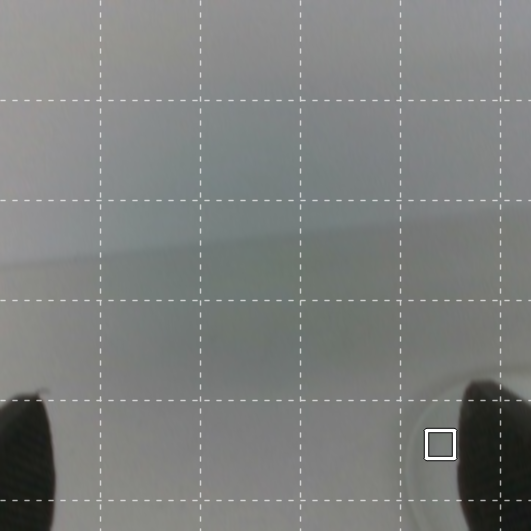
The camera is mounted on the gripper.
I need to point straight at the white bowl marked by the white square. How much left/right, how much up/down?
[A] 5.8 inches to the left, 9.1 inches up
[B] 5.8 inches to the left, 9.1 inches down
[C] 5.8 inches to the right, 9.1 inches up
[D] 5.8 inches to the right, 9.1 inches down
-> D
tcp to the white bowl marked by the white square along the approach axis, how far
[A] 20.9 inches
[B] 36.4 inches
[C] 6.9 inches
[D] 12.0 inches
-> D
